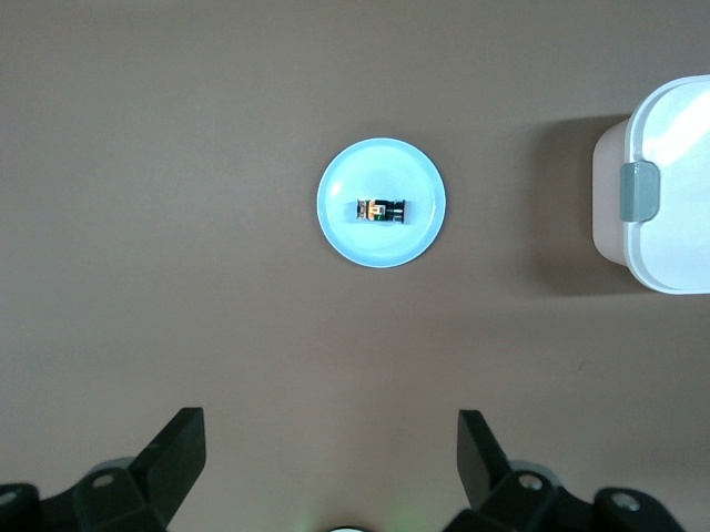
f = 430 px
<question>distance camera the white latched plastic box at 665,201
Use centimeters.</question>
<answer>47.1 centimeters</answer>
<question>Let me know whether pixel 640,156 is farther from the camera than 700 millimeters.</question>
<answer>no</answer>
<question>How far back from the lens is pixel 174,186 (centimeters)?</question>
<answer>65.1 centimeters</answer>
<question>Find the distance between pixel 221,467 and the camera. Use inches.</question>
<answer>27.9 inches</answer>
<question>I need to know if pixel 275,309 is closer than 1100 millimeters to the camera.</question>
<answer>yes</answer>
